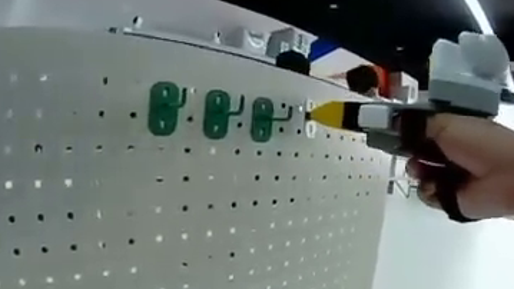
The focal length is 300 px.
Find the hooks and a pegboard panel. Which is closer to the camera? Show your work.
Hooks: at (216, 115), depth ~ 25.9 cm
Pegboard panel: at (119, 228), depth ~ 21.6 cm
Comparison: 21.6 < 25.9
Closer to the camera: pegboard panel
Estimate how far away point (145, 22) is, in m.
2.17
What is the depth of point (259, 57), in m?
2.55
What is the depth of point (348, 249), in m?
0.44
